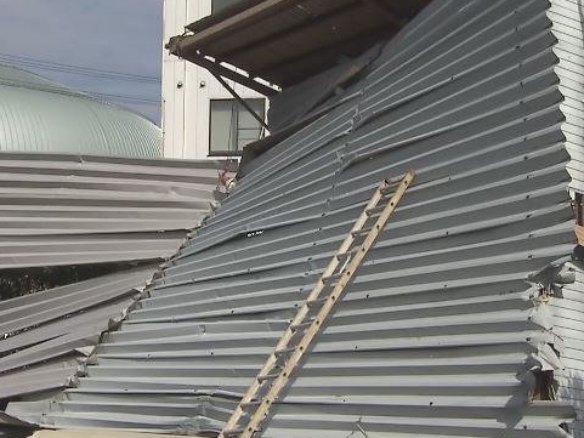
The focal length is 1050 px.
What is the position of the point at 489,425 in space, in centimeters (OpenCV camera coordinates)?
(169, 176, 888)

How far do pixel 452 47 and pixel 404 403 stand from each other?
3.86m

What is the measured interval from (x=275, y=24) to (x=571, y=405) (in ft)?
26.5

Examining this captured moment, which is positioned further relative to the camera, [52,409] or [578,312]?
[52,409]

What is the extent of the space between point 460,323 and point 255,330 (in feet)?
10.1

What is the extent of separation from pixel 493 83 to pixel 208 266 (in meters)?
5.31

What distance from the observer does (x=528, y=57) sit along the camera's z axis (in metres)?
9.70

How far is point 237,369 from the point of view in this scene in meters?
11.6

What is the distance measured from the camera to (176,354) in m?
12.7

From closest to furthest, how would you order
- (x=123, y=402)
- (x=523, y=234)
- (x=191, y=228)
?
1. (x=523, y=234)
2. (x=123, y=402)
3. (x=191, y=228)

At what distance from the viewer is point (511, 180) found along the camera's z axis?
9.49 metres

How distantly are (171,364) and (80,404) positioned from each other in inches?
56.8

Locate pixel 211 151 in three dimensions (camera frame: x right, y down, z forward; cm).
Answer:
(-206, -176, 2728)

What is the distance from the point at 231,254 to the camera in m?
13.7

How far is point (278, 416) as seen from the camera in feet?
34.2

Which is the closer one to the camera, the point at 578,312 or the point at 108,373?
the point at 578,312

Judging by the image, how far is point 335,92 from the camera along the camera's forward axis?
14.1 m

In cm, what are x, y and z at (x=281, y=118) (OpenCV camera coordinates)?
(-17, -162, 1686)

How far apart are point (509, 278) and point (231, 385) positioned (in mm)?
3718

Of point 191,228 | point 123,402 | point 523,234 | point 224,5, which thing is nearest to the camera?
point 523,234

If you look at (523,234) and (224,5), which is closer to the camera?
(523,234)

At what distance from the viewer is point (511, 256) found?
30.2 ft

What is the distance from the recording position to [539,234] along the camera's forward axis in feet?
29.5
